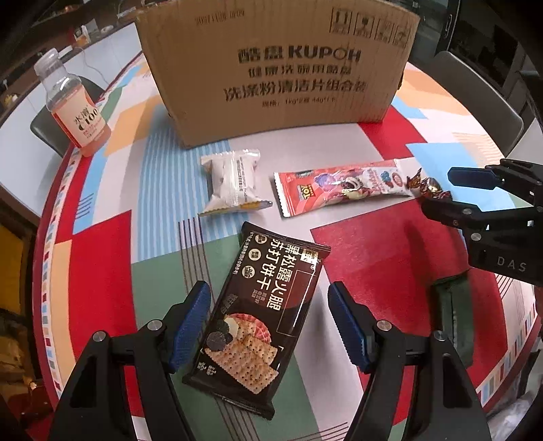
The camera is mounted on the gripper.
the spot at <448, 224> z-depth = 109 mm
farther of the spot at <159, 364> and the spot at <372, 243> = The spot at <372, 243>
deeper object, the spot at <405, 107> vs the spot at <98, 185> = The spot at <405, 107>
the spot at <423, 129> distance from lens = 205 mm
